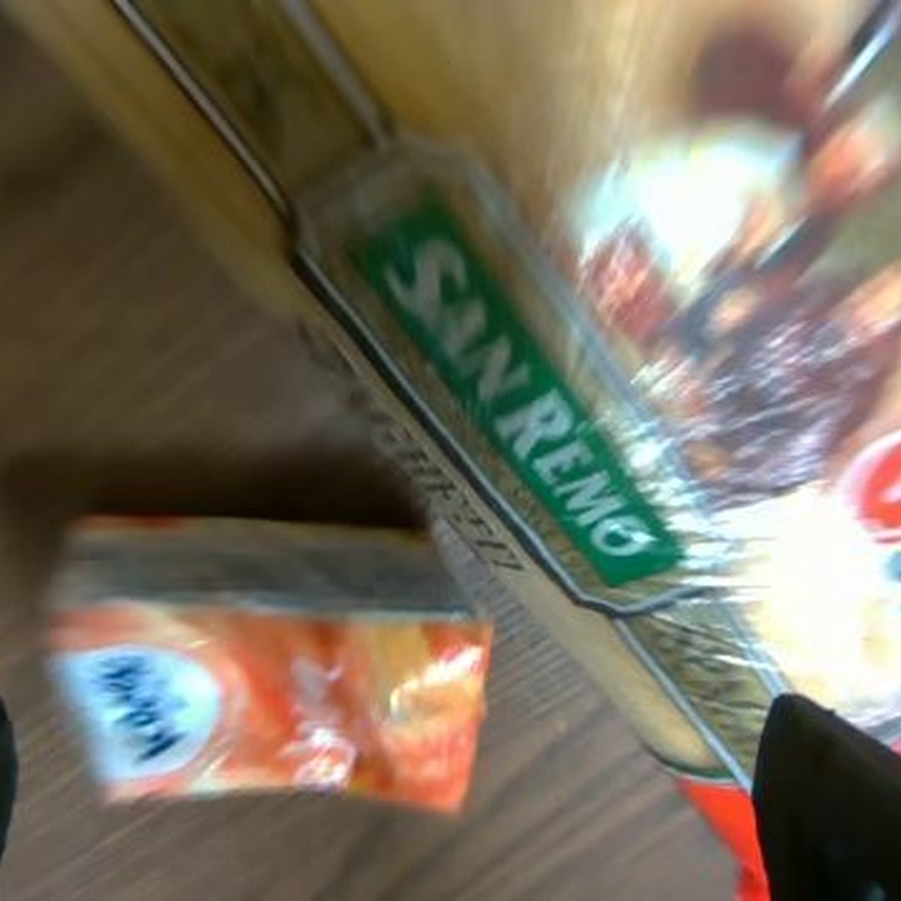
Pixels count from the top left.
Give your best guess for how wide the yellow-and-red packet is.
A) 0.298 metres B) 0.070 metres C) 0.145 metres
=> B) 0.070 metres
